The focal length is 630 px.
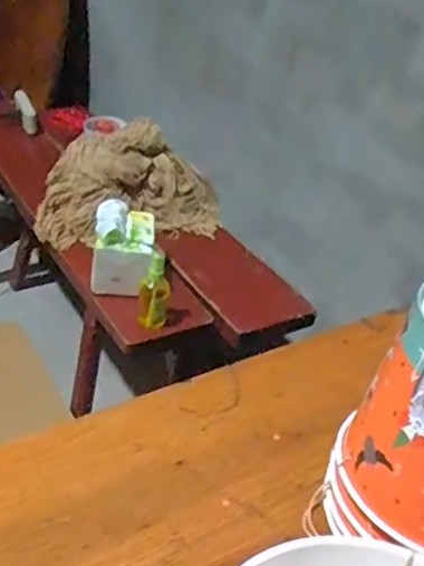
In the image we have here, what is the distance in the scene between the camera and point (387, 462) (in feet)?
1.314

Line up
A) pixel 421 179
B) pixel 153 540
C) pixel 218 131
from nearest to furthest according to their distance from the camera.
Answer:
pixel 153 540
pixel 421 179
pixel 218 131

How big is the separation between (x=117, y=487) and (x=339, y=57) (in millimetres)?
931

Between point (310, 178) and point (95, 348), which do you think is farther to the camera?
point (310, 178)

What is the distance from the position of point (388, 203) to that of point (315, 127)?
0.209 metres

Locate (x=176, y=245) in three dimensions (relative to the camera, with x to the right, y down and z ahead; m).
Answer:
(-0.068, -0.071, 1.234)

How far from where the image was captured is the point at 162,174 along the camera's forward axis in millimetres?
1208

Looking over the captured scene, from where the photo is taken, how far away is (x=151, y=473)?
0.486m

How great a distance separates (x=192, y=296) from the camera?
101.3 cm

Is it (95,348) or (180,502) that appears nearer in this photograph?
(180,502)

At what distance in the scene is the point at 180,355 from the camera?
1.005 meters

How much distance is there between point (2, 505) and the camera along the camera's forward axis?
441mm

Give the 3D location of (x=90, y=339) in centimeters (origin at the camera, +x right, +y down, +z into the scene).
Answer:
(-20.5, 9.7, 106.2)

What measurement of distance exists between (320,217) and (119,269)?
443 millimetres

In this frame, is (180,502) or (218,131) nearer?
(180,502)

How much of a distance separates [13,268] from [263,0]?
1.005 metres

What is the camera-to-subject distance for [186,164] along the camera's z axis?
1.248 m

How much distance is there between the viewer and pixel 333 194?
4.015ft

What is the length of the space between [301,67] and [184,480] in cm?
92.6

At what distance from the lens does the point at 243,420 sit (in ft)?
1.798

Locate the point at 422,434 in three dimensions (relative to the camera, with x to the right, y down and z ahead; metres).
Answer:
(0.126, 0.091, 0.378)

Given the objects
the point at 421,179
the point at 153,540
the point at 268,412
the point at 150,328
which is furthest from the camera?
the point at 421,179

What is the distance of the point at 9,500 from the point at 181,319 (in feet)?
1.841
